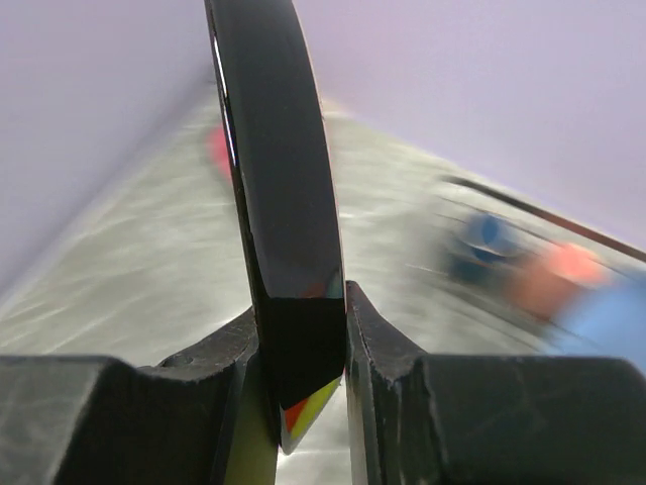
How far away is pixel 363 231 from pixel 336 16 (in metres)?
0.274

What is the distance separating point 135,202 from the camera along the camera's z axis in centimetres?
57.0

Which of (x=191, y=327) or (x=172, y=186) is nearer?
(x=191, y=327)

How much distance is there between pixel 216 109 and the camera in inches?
25.34

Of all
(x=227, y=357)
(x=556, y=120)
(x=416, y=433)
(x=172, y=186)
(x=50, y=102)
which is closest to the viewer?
(x=416, y=433)

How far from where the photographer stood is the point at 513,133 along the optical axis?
0.483 m

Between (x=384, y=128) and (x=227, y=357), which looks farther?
(x=384, y=128)

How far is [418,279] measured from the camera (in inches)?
19.65

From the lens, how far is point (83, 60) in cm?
49.1

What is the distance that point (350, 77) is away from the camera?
1.846 feet

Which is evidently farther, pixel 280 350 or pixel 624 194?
pixel 624 194

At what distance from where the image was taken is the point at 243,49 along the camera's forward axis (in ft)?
0.268

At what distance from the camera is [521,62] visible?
0.408 m

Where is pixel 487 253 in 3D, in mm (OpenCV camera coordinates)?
(156, 13, 396)

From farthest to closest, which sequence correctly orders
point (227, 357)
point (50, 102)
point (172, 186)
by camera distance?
1. point (172, 186)
2. point (50, 102)
3. point (227, 357)

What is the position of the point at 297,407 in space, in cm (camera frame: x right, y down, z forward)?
(-0.9, 4.3, 10.1)

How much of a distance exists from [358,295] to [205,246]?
44.6 centimetres

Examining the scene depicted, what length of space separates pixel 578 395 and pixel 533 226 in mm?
421

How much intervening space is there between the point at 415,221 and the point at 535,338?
202 millimetres

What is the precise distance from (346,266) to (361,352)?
43.0 centimetres

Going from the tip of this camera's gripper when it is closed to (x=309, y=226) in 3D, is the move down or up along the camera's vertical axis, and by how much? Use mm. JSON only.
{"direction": "up", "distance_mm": 21}

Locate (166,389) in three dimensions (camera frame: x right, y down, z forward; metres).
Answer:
(-0.018, 0.016, 0.043)

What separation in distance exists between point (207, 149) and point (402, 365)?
0.595 meters

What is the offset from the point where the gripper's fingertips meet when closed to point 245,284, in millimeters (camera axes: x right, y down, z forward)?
(-103, 38, 358)

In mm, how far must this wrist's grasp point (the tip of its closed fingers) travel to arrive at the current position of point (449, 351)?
358

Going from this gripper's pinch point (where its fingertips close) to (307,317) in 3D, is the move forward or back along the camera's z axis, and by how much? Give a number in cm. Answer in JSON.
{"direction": "back", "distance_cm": 5.7}

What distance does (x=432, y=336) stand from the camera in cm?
46.7
